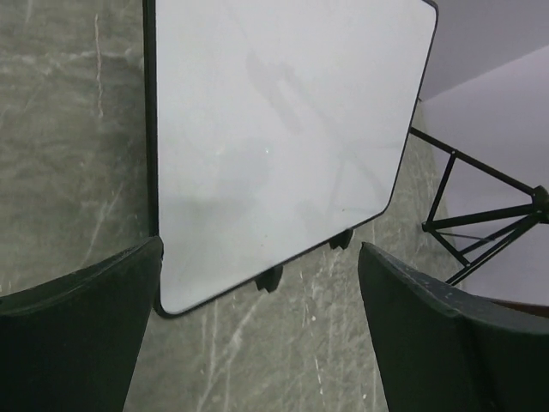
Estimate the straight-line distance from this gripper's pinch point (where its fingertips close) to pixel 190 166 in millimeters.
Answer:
111

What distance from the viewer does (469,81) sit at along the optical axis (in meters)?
0.86

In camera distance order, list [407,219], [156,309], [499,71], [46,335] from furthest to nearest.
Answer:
[499,71], [407,219], [156,309], [46,335]

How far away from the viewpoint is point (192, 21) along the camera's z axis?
7.87 inches

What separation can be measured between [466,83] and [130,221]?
0.91 m

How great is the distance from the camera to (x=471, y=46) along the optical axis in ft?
2.49

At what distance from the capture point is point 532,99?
768mm

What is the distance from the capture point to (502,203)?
2.652 feet

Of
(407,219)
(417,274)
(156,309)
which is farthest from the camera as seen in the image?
(407,219)

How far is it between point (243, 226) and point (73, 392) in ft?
0.72

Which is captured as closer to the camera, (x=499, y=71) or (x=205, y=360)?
(x=205, y=360)

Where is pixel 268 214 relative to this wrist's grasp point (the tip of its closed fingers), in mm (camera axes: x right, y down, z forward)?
(1, -12, 171)

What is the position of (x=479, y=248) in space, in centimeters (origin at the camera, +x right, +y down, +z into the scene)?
(47.8, 9.3, 77.0)

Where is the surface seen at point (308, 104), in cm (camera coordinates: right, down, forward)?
(3.2, -9.5, 30.8)

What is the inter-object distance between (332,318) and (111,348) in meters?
0.38

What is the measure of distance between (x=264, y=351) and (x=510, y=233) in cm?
45.3

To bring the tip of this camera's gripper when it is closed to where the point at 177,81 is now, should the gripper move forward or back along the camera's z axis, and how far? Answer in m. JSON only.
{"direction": "forward", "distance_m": 0.057}

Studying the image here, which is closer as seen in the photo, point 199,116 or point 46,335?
point 46,335

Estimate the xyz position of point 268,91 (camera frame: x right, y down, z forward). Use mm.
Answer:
(-4, -92, 265)

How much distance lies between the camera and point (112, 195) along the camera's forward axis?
11.26 inches

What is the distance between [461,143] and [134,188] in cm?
85.4

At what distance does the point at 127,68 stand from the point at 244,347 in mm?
301

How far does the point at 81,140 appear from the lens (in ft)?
0.92

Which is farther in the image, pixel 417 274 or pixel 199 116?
pixel 199 116

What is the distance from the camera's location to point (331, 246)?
48.1 cm

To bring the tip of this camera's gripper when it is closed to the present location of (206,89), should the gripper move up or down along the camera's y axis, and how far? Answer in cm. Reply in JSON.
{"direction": "up", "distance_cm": 9.7}

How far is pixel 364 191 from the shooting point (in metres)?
0.46
